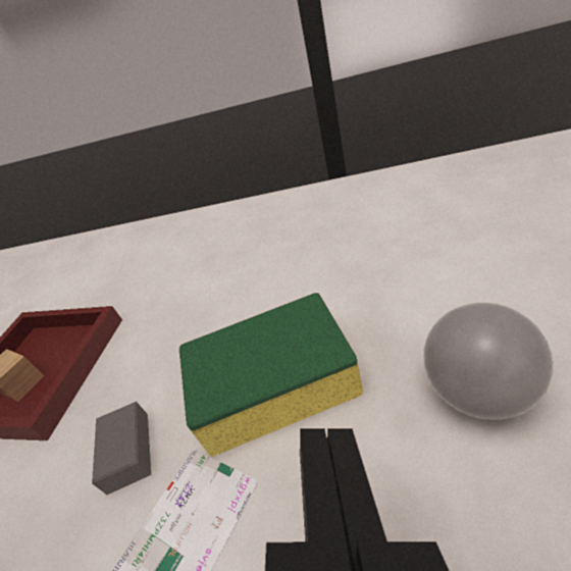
What's the z-distance of the tray at 49,355 from the camera? Report lengths in meters.
0.374 m
Which is closer to the camera if you compare the block at 121,449 and the ball at 487,361?
the ball
In this picture, how far from the camera is the surface at 34,442? Report lengths in meters.
0.303 m
Tell me how far it is between the card at 191,518 and the ball at 487,361. Report lengths in meters.
0.190 m
how far away is the surface at 263,249 from the camera in this shot
Report lengths in meters.
0.428 m
